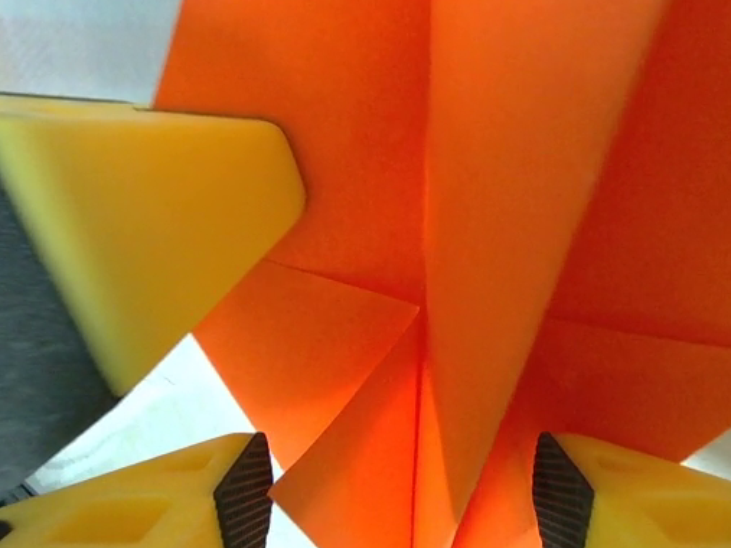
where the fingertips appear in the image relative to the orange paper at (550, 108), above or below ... Below.
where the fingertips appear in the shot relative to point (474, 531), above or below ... Above.
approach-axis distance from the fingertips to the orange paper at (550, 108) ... 0.7 centimetres.
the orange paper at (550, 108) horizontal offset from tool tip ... 1.9 centimetres to the right.
